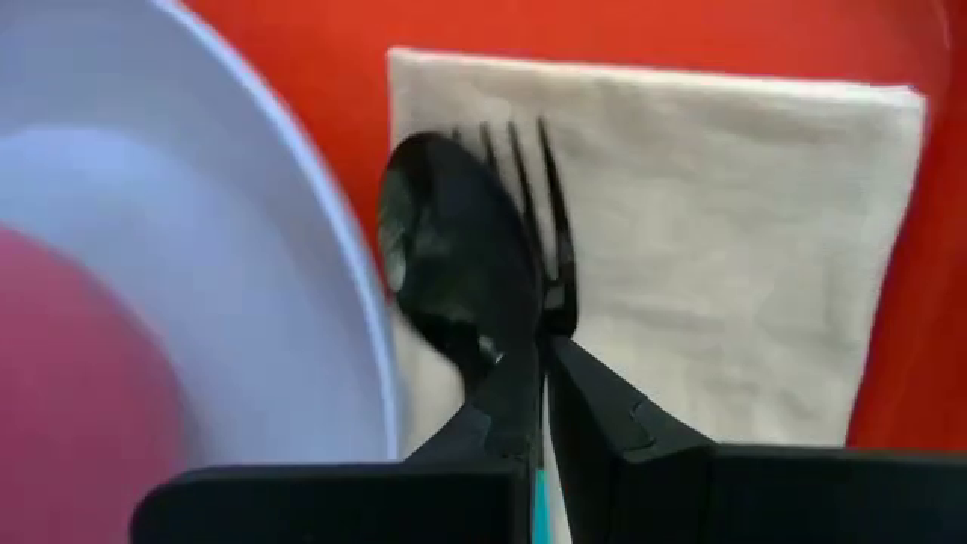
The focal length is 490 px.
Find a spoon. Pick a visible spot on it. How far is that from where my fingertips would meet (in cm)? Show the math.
Where the fingertips would meet: at (539, 357), depth ≈ 10.9 cm
Spoon: at (461, 272), depth ≈ 13.1 cm
Forward = object depth − fingertip depth = 13.1 − 10.9 = 2.2 cm
Right of the fingertips ≈ -1.9 cm
Down from the fingertips ≈ -1.9 cm
Distance = √(forward² + right² + down²) = √(2.2² + (-1.9)² + (-1.9)²) = 3.5 cm
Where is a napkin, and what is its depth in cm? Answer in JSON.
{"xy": [736, 176], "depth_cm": 11.6}
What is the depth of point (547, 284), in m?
0.13
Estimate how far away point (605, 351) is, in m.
0.13
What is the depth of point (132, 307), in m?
0.17
